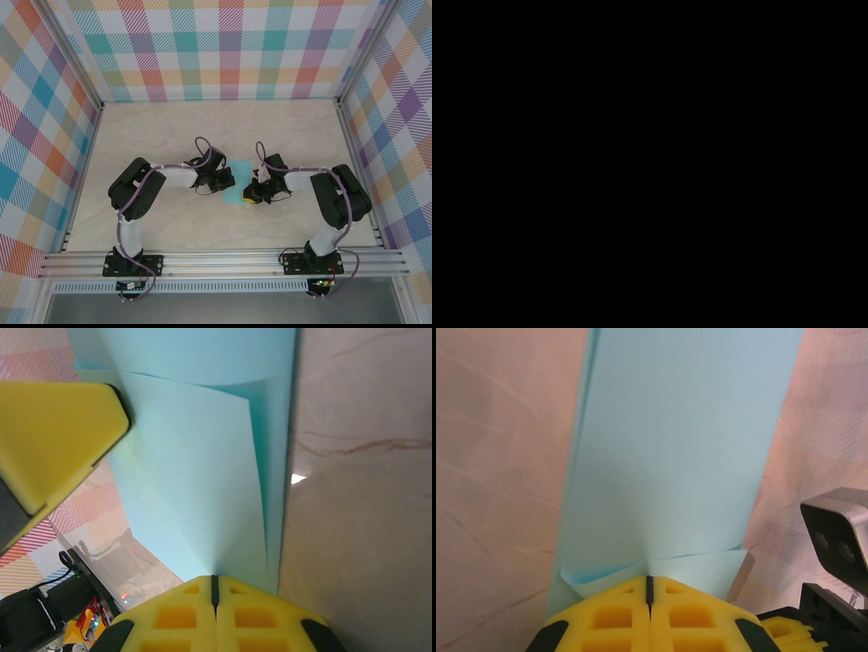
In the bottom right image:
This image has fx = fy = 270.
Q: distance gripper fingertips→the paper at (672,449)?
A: 1.9 inches
